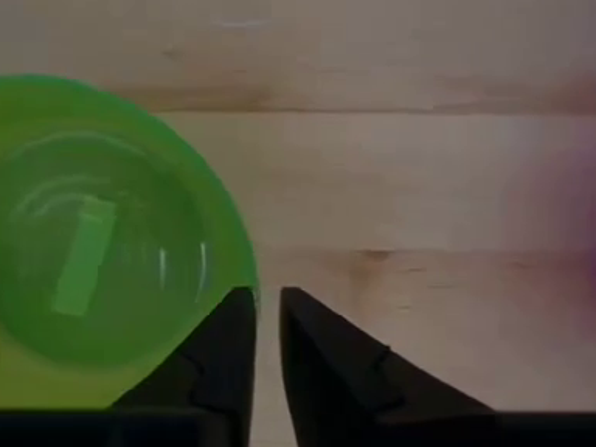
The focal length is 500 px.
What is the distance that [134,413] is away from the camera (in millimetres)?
34

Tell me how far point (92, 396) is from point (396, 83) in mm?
154

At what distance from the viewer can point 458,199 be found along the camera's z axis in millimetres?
189

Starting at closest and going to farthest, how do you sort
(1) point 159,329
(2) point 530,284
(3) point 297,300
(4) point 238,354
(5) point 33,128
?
1. (4) point 238,354
2. (3) point 297,300
3. (5) point 33,128
4. (1) point 159,329
5. (2) point 530,284

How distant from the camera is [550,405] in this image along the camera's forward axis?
21.6 cm

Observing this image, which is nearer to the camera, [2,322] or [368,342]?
[368,342]

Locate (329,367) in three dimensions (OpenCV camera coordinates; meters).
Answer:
(0.004, 0.020, 0.072)

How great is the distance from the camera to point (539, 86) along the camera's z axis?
0.599ft

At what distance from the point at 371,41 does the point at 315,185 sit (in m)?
0.051

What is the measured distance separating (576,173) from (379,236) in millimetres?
72

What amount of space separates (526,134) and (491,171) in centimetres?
1.7

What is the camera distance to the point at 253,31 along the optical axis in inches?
6.56

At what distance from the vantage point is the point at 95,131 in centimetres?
15.8

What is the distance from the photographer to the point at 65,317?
0.560ft

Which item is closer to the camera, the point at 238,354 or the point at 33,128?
the point at 238,354

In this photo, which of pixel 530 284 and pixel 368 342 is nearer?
pixel 368 342

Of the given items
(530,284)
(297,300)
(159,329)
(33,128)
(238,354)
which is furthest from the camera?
(530,284)

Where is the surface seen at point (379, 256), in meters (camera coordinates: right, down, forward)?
(0.029, 0.012, 0.190)

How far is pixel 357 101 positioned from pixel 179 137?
0.062m

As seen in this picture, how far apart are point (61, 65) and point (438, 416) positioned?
159 millimetres

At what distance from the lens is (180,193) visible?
16.9 centimetres

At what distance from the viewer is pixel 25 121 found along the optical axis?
0.152m

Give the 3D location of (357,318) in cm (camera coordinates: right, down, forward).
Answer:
(2.2, 3.6, 19.5)
